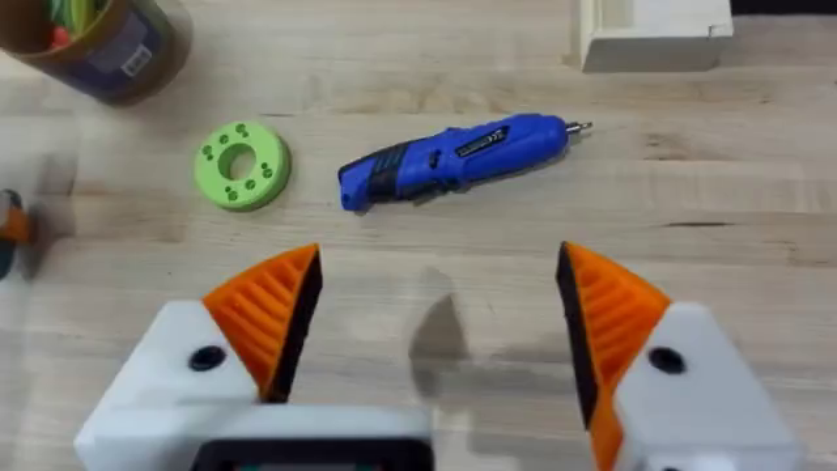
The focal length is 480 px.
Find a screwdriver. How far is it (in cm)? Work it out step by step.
Location: (450, 156)
Edges: (339, 190), (588, 123)
Span in the image = √((588 − 339)² + (190 − 123)²) = 258 px
Physical span ≈ 23.0 cm
Depth = focal length × physical span / span in the image = 480 × 23.0 / 258 = 42.8 cm
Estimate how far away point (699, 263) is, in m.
0.396
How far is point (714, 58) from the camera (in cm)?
41.8
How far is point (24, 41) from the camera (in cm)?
46.4
